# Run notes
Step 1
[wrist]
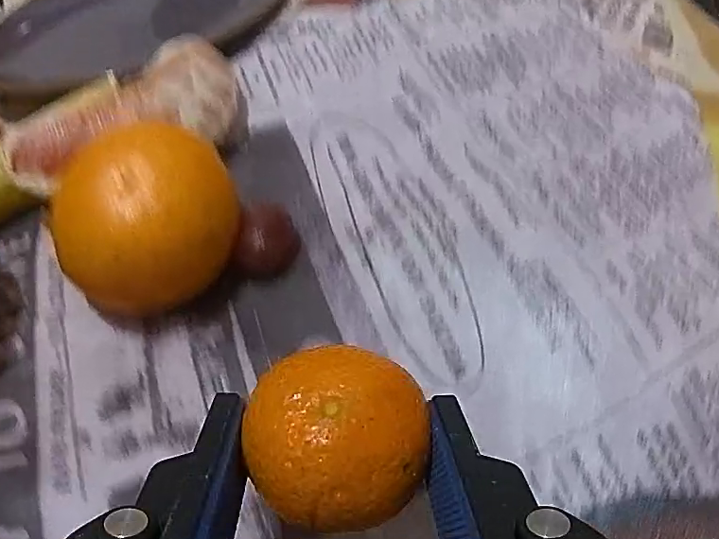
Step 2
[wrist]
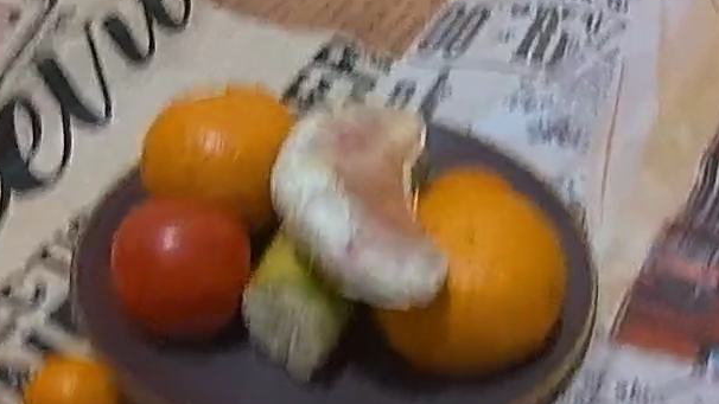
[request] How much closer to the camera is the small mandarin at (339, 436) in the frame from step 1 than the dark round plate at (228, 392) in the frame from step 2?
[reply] 5.4 in
